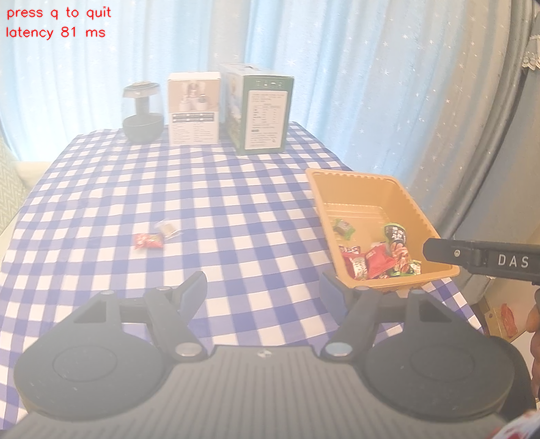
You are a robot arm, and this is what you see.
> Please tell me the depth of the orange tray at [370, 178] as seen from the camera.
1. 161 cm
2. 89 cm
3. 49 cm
3.
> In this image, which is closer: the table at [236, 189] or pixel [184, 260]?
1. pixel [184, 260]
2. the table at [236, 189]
1.
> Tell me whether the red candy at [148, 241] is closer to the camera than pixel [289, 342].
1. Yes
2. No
2.
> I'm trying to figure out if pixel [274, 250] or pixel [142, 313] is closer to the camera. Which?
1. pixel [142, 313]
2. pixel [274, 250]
1.
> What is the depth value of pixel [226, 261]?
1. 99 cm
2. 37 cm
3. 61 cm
2.
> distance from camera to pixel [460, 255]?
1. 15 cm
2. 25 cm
1.
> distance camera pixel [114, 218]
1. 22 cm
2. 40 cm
2.
